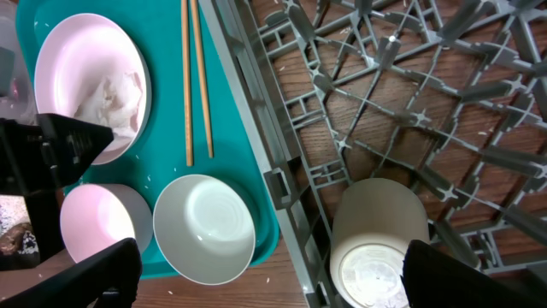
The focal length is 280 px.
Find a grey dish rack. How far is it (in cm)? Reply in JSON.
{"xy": [242, 38], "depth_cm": 23.5}
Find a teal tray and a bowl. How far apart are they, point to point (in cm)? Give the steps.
Teal tray: at (149, 18), depth ≈ 33.1 cm
Bowl: at (203, 226), depth ≈ 33.4 cm
Gap across the image ≈ 25.8 cm
Depth gap = 33.4 - 33.1 = 0.3 cm
Distance = √(gap across the image² + depth gap²) = √(25.8² + 0.3²) = 25.8 cm
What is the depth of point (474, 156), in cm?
24.4
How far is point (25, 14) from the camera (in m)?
0.38
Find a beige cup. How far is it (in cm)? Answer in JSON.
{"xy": [380, 218], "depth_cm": 17.4}
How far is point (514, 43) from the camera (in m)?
0.22
